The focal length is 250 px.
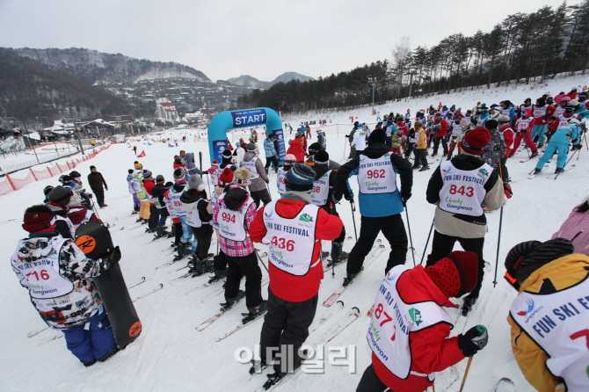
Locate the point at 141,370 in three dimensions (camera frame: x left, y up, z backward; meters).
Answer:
(1.73, -1.96, -2.79)

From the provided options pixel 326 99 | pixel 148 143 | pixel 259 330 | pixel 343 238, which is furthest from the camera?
pixel 326 99

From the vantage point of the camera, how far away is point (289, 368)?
2500mm

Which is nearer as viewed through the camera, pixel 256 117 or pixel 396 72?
pixel 256 117

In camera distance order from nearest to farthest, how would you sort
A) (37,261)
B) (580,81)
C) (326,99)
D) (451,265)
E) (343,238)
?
(451,265), (37,261), (343,238), (580,81), (326,99)

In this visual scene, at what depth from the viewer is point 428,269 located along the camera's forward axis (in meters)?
1.44

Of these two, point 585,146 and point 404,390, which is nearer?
point 404,390

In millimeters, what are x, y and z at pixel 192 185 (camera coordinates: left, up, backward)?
(1612, 174, -3934)

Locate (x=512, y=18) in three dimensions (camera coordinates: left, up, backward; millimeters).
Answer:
(-25540, 20710, -28969)

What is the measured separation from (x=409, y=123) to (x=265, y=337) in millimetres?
12599

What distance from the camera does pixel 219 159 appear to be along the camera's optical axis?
9.96 meters

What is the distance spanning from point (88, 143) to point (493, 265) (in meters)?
66.6

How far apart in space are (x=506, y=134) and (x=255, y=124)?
9.02m

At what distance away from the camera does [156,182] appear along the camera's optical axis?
5836 millimetres

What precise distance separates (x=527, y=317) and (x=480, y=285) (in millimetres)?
2055

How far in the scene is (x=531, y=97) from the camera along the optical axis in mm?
23484

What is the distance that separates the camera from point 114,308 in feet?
9.37

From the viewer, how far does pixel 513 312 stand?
1256mm

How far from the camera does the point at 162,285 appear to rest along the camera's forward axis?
425cm

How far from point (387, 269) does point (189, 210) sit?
3.13 m

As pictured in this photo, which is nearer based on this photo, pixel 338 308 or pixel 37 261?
pixel 37 261

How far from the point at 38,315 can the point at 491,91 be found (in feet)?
126

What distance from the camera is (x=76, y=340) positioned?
8.84 feet
